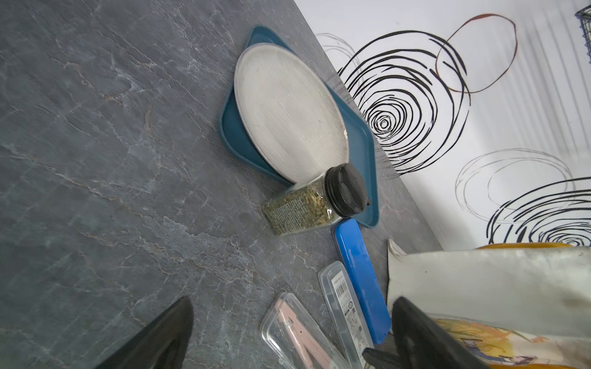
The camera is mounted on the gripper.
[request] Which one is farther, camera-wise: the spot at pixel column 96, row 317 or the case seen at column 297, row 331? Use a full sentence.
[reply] Comparing how far the spot at pixel column 96, row 317 and the case seen at column 297, row 331 are from the camera, the farther is the case seen at column 297, row 331.
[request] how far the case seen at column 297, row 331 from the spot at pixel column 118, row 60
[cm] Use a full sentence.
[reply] The vector from the case seen at column 297, row 331 to the spot at pixel column 118, row 60 has a length of 29.0 cm.
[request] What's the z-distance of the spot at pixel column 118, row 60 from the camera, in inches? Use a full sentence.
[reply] In camera coordinates, the spot at pixel column 118, row 60 has a depth of 7.1 in.
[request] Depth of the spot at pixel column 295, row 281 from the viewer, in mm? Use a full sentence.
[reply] The camera is separated from the spot at pixel column 295, row 281 by 237 mm.
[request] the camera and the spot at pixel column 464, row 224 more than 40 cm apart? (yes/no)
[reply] Yes.
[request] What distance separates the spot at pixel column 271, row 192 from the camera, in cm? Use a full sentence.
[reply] The spot at pixel column 271, row 192 appears at a camera distance of 24.8 cm.
